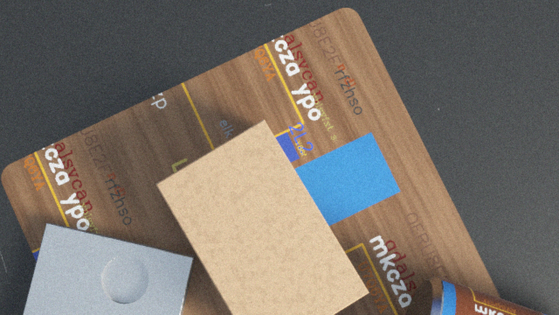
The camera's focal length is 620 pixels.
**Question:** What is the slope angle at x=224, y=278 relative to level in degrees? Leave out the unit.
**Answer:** 0

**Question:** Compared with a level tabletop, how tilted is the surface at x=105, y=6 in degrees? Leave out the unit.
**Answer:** 0

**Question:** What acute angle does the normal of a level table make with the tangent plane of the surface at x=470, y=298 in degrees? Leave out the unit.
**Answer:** 33

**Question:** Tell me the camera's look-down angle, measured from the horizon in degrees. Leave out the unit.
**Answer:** 85

